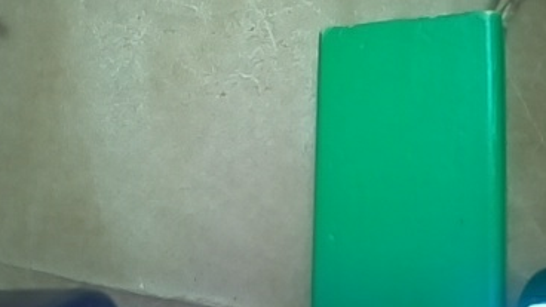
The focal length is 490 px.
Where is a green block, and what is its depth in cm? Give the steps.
Location: (408, 134)
Opposite edges: (315, 219), (503, 223)
Apparent span = √((503 − 315)² + (223 − 219)²) = 188 px
True span ≈ 2.9 cm
Distance from the camera = focal length × true span / apparent span = 490 × 2.9 / 188 = 7.6 cm
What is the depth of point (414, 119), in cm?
7.7
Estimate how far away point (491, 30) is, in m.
0.074
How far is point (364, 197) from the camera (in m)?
0.079
